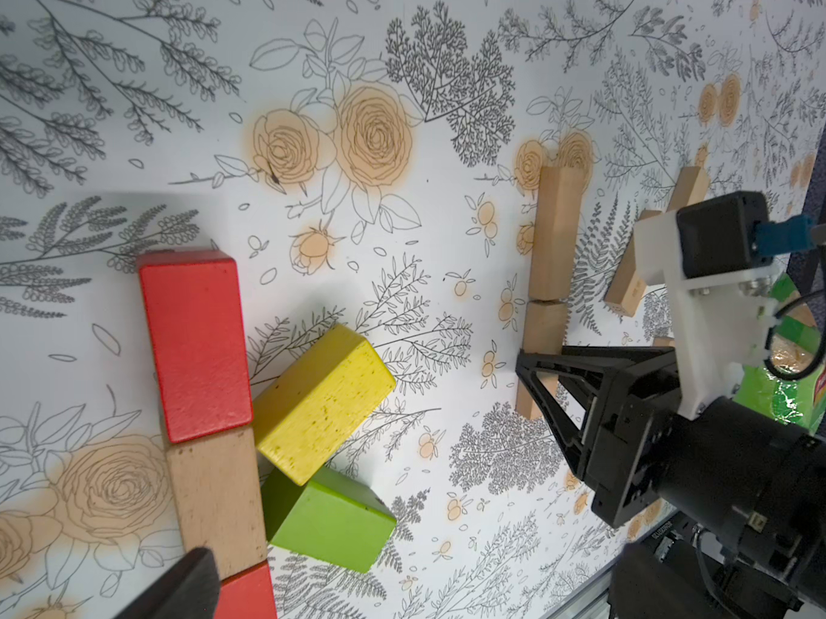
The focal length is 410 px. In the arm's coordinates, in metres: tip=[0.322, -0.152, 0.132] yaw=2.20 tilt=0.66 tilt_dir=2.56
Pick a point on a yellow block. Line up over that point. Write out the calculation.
Yellow block: at (324, 395)
Spot straight below the gripper: (285, 426)
Gap right in the picture ≈ 0.016 m
Gap up in the picture ≈ 0.009 m
Picture right, in the arm's axes = (cos(yaw), sin(yaw)) = (cos(2.20), sin(2.20)) = (-0.589, 0.808)
Picture up, in the arm's axes = (-sin(yaw), cos(yaw)) = (-0.808, -0.589)
Move = gap right * picture right + gap up * picture up = 0.016 * (-0.589, 0.808) + 0.009 * (-0.808, -0.589) = (-0.017, 0.008) m
Target = tip + move = (0.322, -0.152) + (-0.017, 0.008) = (0.305, -0.144) m
Length of the move = sqrt((-0.017)^2 + 0.008^2) = 0.019 m
Already lined up (within 0.02 m)? 0.019 < 0.02, so yes
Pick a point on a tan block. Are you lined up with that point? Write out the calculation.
Tan block: at (215, 461)
Spot straight below the gripper: (285, 426)
Gap right in the picture ≈ -0.026 m
Gap up in the picture ≈ -0.006 m
Picture right, in the arm's axes = (cos(yaw), sin(yaw)) = (cos(2.20), sin(2.20)) = (-0.589, 0.808)
Picture up, in the arm's axes = (-sin(yaw), cos(yaw)) = (-0.808, -0.589)
Move = gap right * picture right + gap up * picture up = -0.026 * (-0.589, 0.808) + (-0.006) * (-0.808, -0.589) = (0.020, -0.017) m
Target = tip + move = (0.322, -0.152) + (0.020, -0.017) = (0.342, -0.169) m
Length of the move = sqrt(0.020^2 + (-0.017)^2) = 0.026 m
Lined up (within 0.02 m)? 0.026 >= 0.02, so no
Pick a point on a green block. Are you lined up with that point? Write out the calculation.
Green block: at (328, 519)
Spot straight below the gripper: (285, 426)
Gap right in the picture ≈ 0.016 m
Gap up in the picture ≈ -0.048 m
Picture right, in the arm's axes = (cos(yaw), sin(yaw)) = (cos(2.20), sin(2.20)) = (-0.589, 0.808)
Picture up, in the arm's axes = (-sin(yaw), cos(yaw)) = (-0.808, -0.589)
Move = gap right * picture right + gap up * picture up = 0.016 * (-0.589, 0.808) + (-0.048) * (-0.808, -0.589) = (0.029, 0.041) m
Target = tip + move = (0.322, -0.152) + (0.029, 0.041) = (0.351, -0.111) m
Length of the move = sqrt(0.029^2 + 0.041^2) = 0.050 m
Lined up (within 0.02 m)? 0.050 >= 0.02, so no
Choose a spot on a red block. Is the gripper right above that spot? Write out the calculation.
Red block: at (187, 279)
Spot straight below the gripper: (285, 426)
Gap right in the picture ≈ -0.028 m
Gap up in the picture ≈ 0.056 m
Picture right, in the arm's axes = (cos(yaw), sin(yaw)) = (cos(2.20), sin(2.20)) = (-0.589, 0.808)
Picture up, in the arm's axes = (-sin(yaw), cos(yaw)) = (-0.808, -0.589)
Move = gap right * picture right + gap up * picture up = -0.028 * (-0.589, 0.808) + 0.056 * (-0.808, -0.589) = (-0.029, -0.056) m
Target = tip + move = (0.322, -0.152) + (-0.029, -0.056) = (0.293, -0.208) m
Length of the move = sqrt((-0.029)^2 + (-0.056)^2) = 0.063 m
Lined up (within 0.02 m)? 0.063 >= 0.02, so no
